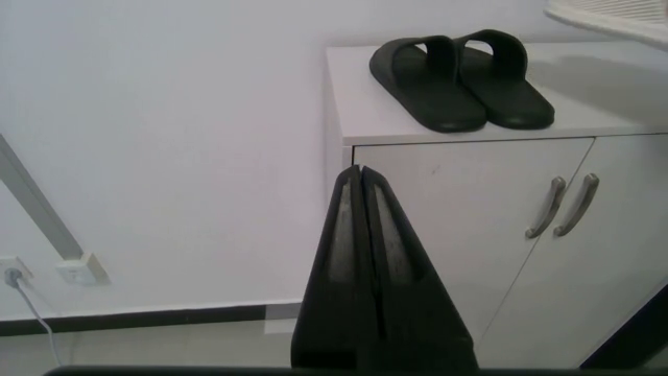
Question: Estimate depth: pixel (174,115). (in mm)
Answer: 435 mm

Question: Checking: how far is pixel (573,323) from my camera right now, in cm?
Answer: 45.6 cm

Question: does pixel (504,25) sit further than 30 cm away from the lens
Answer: Yes

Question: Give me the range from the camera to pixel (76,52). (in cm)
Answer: 38.0 cm

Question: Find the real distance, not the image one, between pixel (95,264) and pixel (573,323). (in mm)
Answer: 744 mm

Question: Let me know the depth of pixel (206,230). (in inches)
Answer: 22.1 in

